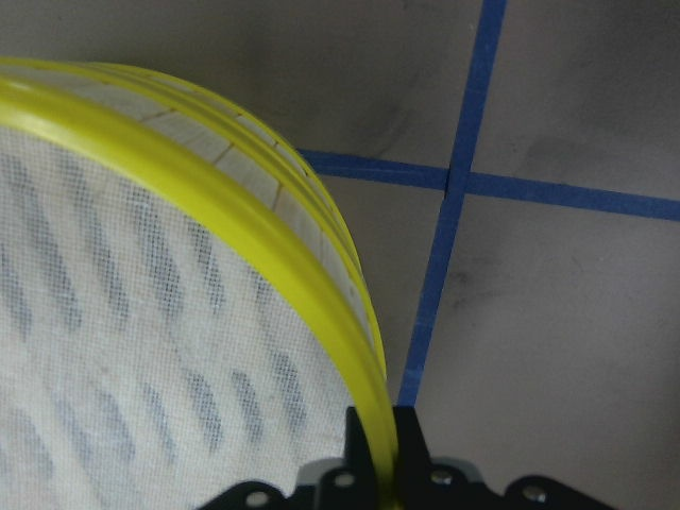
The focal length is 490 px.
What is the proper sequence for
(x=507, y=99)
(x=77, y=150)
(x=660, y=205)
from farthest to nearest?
(x=660, y=205), (x=507, y=99), (x=77, y=150)

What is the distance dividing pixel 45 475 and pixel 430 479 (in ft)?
0.464

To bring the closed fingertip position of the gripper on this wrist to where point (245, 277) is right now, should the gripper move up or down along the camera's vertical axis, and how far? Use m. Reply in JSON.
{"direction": "up", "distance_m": 0.052}

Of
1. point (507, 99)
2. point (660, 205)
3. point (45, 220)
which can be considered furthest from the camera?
point (660, 205)

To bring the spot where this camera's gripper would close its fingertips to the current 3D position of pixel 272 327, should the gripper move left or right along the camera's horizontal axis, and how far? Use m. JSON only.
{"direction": "left", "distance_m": 0.034}

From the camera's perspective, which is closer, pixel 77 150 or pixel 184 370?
pixel 77 150

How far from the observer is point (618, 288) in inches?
9.88

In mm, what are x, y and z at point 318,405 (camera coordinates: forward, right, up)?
(159, -9, -50)

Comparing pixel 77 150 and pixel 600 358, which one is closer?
pixel 77 150

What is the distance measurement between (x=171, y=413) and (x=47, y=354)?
0.044m

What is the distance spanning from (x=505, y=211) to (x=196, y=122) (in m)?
0.158

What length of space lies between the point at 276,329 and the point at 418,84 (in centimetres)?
12.5

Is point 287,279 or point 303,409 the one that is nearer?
point 287,279

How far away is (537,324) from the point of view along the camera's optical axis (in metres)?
0.255

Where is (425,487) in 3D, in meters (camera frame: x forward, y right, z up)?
(0.110, 0.018, -0.053)

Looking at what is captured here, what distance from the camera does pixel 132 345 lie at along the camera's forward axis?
6.16 inches

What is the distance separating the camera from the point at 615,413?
27.8 cm

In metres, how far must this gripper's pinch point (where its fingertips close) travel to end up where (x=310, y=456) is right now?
0.026

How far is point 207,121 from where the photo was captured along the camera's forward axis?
5.13 inches

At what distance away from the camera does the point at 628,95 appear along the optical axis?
0.219m

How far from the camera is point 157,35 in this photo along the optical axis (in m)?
0.199

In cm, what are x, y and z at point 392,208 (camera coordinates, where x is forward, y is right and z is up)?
(23.0, 2.2, 2.0)

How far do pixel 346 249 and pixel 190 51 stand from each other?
11.2cm

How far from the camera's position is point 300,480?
0.119m

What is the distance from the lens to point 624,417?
11.00 inches

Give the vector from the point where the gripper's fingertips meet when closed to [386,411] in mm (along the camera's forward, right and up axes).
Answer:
(-34, -1, 19)

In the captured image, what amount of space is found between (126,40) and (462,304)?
192 mm
